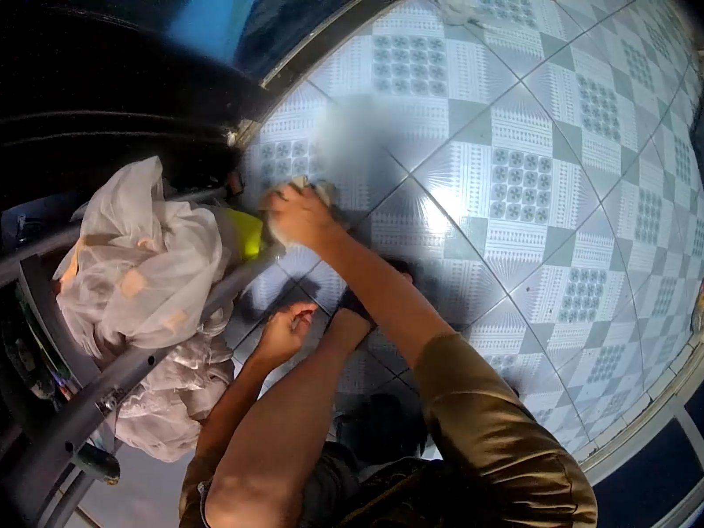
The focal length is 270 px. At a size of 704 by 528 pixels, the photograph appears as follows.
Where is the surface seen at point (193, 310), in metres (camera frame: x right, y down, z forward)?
(-0.145, 0.042, 0.215)

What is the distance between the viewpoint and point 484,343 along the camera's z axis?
533mm

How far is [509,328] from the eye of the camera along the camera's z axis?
509 mm

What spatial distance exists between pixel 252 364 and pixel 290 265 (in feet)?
0.769

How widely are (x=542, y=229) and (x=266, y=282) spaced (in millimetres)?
579

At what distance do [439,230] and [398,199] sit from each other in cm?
9.3

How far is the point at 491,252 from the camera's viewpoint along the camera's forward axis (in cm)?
47.0

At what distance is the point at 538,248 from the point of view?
1.476 ft

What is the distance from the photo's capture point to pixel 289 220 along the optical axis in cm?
43.2

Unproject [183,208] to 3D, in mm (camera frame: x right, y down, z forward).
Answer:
(-141, -47, 192)

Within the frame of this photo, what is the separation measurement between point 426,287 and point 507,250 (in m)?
0.179

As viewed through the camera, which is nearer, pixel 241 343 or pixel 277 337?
pixel 277 337

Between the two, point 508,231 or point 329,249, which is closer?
point 329,249

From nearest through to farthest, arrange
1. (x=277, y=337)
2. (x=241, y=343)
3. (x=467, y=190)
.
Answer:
1. (x=277, y=337)
2. (x=467, y=190)
3. (x=241, y=343)

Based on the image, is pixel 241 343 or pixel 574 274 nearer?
pixel 574 274

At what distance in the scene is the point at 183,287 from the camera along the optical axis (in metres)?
0.194

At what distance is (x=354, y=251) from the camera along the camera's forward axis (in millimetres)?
374

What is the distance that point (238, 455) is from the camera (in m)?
0.206

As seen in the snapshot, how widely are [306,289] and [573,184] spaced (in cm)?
60.4

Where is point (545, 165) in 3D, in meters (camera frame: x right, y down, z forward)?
(0.367, -0.192, 0.397)

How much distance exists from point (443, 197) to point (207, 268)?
39.7 cm

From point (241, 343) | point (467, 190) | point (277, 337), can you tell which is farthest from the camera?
point (241, 343)

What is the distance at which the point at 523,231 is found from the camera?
44.4 cm
